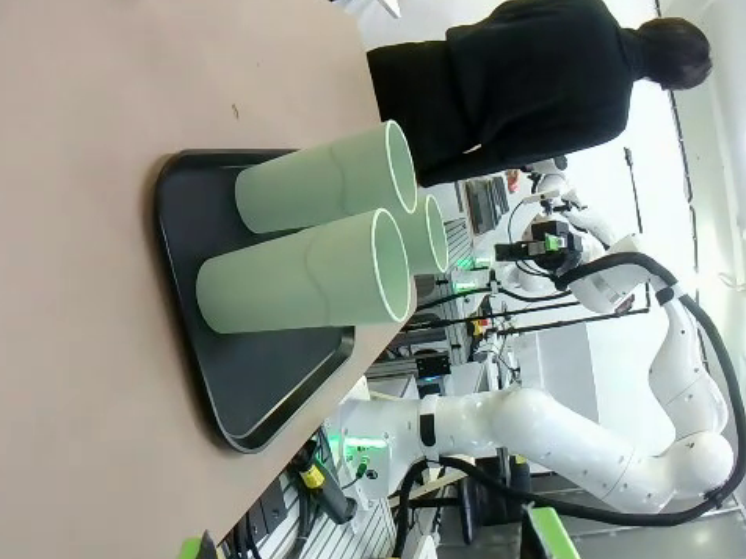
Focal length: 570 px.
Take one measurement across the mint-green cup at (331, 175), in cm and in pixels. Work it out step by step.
Real span ≈ 16.9 cm
Endpoints: (236, 190), (412, 164)
Span in the image = √((412 - 236)² + (190 - 164)²) = 178 px
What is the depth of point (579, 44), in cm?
110.3
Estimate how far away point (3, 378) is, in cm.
26.3
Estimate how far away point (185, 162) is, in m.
0.432
